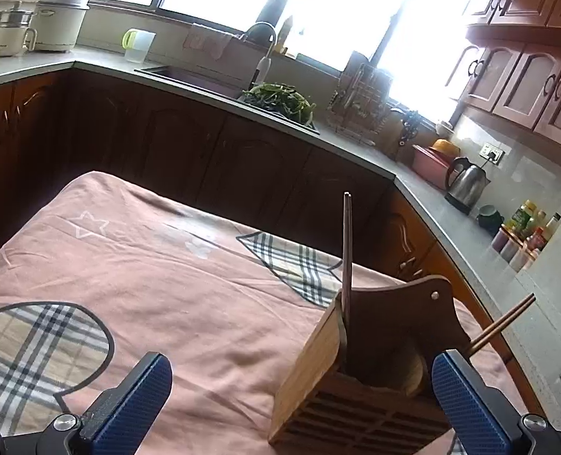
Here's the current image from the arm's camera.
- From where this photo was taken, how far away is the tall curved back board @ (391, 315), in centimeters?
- I'd say 25.1 cm.
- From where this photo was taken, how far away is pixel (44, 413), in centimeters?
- I'd say 18.0 cm.
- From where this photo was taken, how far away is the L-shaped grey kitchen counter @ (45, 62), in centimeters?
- I'd say 90.2 cm.
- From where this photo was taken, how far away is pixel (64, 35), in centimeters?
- I'd say 105.0 cm.
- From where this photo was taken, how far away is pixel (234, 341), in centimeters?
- I'd say 34.0 cm.
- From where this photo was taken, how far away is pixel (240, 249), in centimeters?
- I'd say 49.3 cm.
